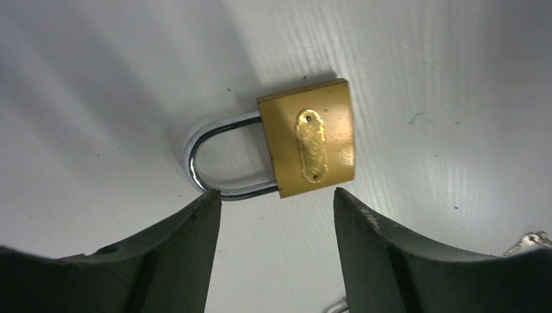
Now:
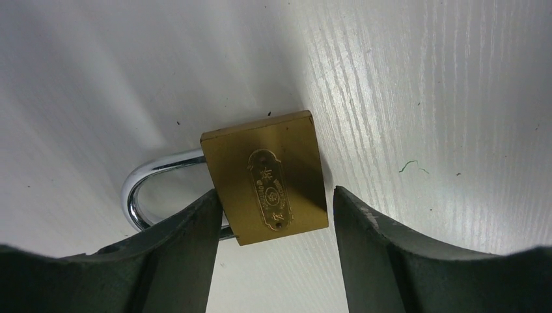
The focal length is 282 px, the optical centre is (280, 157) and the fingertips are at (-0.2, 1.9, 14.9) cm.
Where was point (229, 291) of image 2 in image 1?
[269, 242]
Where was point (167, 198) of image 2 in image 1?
[221, 157]
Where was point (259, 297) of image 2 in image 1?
[294, 246]
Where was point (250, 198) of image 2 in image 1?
[295, 153]
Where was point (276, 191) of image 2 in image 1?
[317, 146]
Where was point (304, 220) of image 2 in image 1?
[336, 174]
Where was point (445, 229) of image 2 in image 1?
[446, 175]
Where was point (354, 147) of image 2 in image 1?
[373, 104]
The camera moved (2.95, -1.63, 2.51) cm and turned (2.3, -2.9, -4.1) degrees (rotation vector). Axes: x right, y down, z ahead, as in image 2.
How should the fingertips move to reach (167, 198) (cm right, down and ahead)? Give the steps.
Match in image 1: (221, 157)
Lens distortion: small
With the camera's turn undone = (221, 157) rotated by (-2.3, 2.9, 4.1) degrees = (235, 165)
Parallax in x = 235 - 167 = 68 px
Pixels from centre = 235 - 280 = -45 px
Depth = (focal length × move right - pixels from centre × move ahead) / parallax = (282 × 2.95 - (-45) × 2.51) / 68 = (831.9 - (-112.95)) / 68 = 944.85 / 68 = 13.9 cm
Right of the camera = (x - centre x) × depth / focal length = (167 - 280) × 13.9 / 282 = -5.6 cm
Down from the camera = (y - centre y) × depth / focal length = (198 - 157) × 13.9 / 282 = 2.0 cm
From the fingertips = (right, down, depth) - fingertips = (-5.6, 2.0, 13.9) - (-0.2, 1.9, 14.9) = (-5.4, 0.1, -1.0) cm
Would closing now pinch that exact spot? no
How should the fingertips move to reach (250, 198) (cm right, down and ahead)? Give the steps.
Match in image 1: (295, 153)
Lens distortion: small
With the camera's turn undone = (295, 153) rotated by (-2.3, 2.9, 4.1) degrees = (309, 166)
Parallax in x = 309 - 250 = 59 px
Pixels from centre = 309 - 280 = 29 px
Depth = (focal length × move right - pixels from centre × move ahead) / parallax = (282 × 2.95 - 29 × 2.51) / 59 = (831.9 - 72.79) / 59 = 759.11 / 59 = 12.9 cm
Right of the camera = (x - centre x) × depth / focal length = (250 - 280) × 12.9 / 282 = -1.4 cm
Down from the camera = (y - centre y) × depth / focal length = (198 - 157) × 12.9 / 282 = 1.9 cm
From the fingertips = (right, down, depth) - fingertips = (-1.4, 1.9, 12.9) - (-0.2, 1.9, 14.9) = (-1.2, 0.0, -2.0) cm
Would closing now pinch that exact spot? maybe
